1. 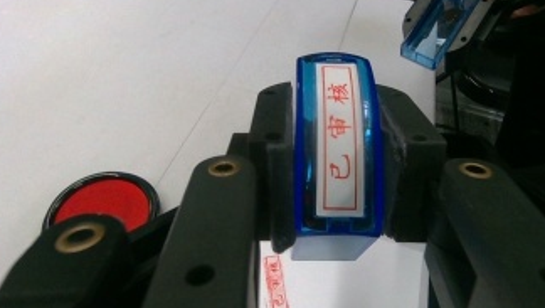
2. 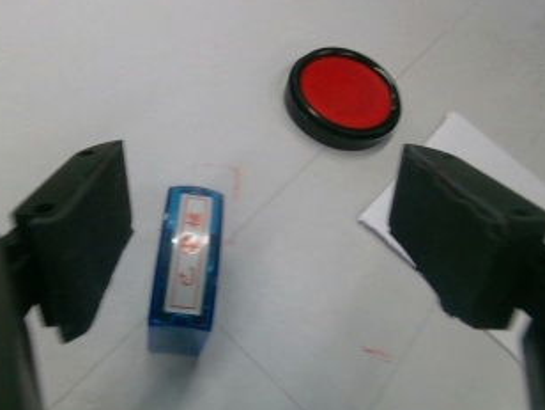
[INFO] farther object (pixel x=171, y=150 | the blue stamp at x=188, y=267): Pixel x=171, y=150
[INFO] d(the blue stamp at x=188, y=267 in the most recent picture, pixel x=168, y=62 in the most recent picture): 155 mm
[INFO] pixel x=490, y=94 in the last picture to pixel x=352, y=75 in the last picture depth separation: 40 mm
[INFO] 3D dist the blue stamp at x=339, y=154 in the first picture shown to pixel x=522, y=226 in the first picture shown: 44 mm
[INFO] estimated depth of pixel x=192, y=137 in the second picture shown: 202 mm
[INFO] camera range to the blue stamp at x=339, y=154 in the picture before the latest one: 92 mm
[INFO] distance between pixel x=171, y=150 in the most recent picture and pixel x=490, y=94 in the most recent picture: 221 mm
